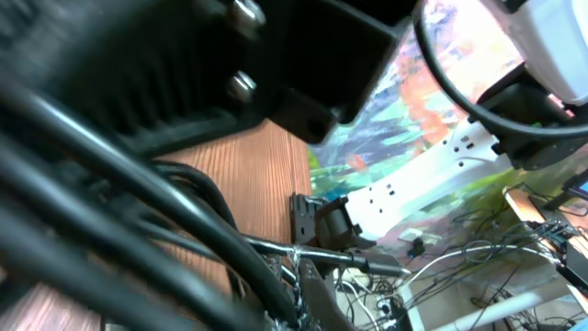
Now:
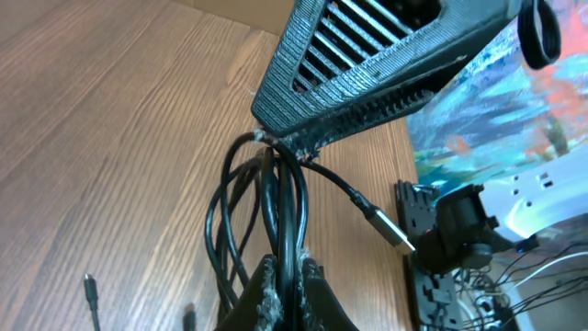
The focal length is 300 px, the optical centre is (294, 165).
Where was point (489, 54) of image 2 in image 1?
[377, 85]
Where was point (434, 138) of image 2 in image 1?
[336, 155]
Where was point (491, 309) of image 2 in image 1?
[390, 310]
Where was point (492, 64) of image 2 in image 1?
[379, 94]
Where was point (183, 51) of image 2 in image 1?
hidden
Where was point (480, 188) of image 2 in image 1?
[346, 199]
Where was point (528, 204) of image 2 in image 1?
[380, 211]
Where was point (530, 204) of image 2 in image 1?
[381, 211]
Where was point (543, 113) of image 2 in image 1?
[420, 137]
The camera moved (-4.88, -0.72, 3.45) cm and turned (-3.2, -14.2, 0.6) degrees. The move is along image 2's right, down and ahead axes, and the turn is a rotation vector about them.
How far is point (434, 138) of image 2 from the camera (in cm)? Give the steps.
Match in image 1: (336, 155)
Lens distortion: small
With the camera's turn undone = (336, 155) rotated by (3.2, 14.2, -0.6) degrees = (416, 136)
Parallax in x = 416 - 434 = -18 px
Pixels from centre = 416 - 294 = 122 px
Depth = (focal length * move right - pixels from centre * move ahead) / parallax = (300 * (-4.88) - 122 * 3.45) / (-18) = (-1464 - 420.9) / (-18) = -1884.9 / (-18) = 104.7 cm
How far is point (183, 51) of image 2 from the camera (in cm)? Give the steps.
Match in image 1: hidden, so can't triangulate
Depth ≈ 64.1 cm
